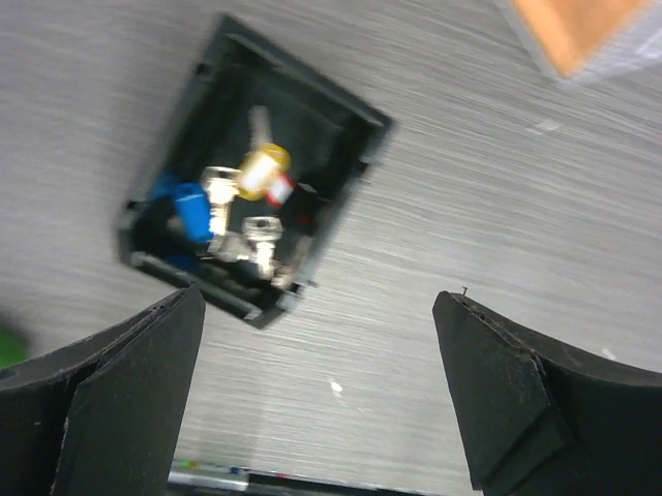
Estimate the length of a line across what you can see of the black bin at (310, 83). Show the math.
Actual size: about 11.8 cm
Edges: (162, 132), (336, 224)
Apparent size = sqrt((336 - 162)^2 + (224 - 132)^2) = 197 px
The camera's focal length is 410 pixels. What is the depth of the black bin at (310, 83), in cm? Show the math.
Depth = focal length * actual size / apparent size = 410 * 11.8 / 197 = 24.6 cm
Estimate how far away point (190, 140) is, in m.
0.260
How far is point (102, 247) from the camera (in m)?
0.319
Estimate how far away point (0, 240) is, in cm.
30.9
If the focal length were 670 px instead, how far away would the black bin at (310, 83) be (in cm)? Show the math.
Depth = focal length * actual size / apparent size = 670 * 11.8 / 197 = 40.1 cm
